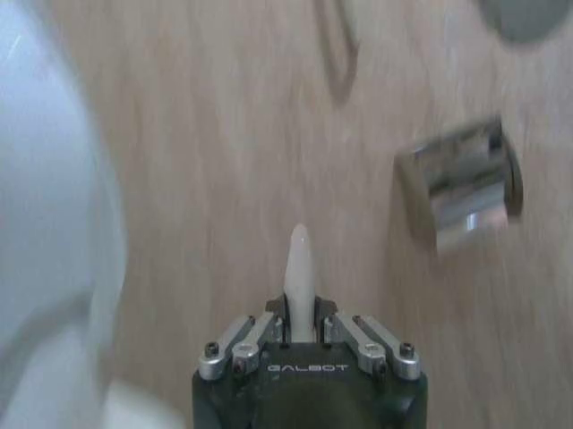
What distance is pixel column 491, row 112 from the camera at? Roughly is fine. ~51 cm.
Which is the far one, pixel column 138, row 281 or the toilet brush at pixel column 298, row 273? Pixel column 138, row 281.
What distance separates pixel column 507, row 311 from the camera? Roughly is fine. ~52 cm.
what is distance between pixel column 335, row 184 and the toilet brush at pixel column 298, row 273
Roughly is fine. ~35 cm.
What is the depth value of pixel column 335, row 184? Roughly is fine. ~53 cm.
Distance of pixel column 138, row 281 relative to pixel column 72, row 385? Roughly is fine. ~34 cm.
